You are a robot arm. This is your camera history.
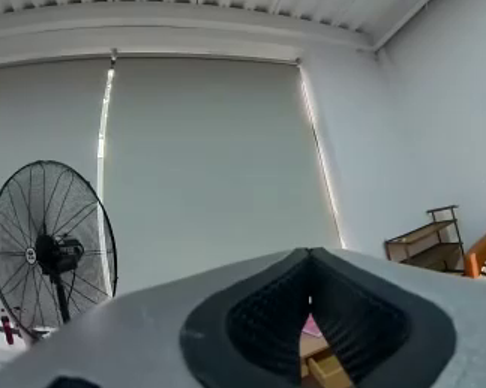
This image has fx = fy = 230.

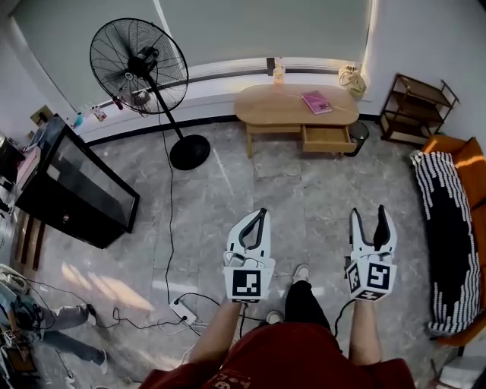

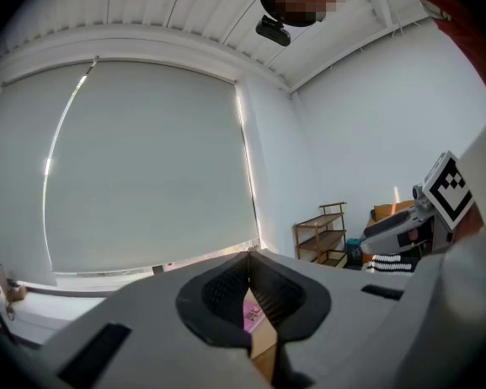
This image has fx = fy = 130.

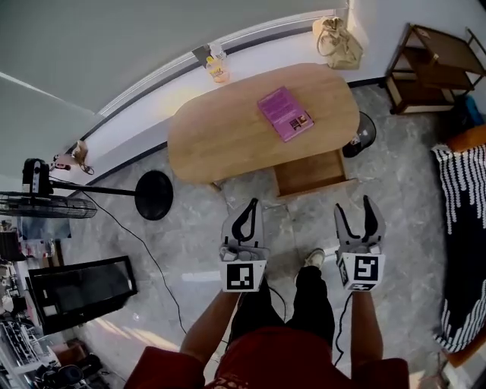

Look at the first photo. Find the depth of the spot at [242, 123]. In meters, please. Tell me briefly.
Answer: Approximately 1.83 m.
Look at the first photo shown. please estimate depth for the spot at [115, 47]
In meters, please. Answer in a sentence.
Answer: The spot at [115, 47] sits about 1.64 m away.
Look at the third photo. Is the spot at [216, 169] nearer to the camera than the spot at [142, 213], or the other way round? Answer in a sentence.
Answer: It's the spot at [142, 213].
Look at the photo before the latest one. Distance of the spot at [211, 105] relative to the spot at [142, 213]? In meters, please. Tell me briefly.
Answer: Looks like 1.18 m.
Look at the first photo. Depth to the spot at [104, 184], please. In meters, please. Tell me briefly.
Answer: Approximately 1.58 m.
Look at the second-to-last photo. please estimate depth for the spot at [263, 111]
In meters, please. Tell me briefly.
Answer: 1.28 m from the camera.
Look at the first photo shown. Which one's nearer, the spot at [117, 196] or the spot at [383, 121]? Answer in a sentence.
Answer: The spot at [117, 196] is closest.
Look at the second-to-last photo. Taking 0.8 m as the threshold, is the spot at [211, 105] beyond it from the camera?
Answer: Yes.
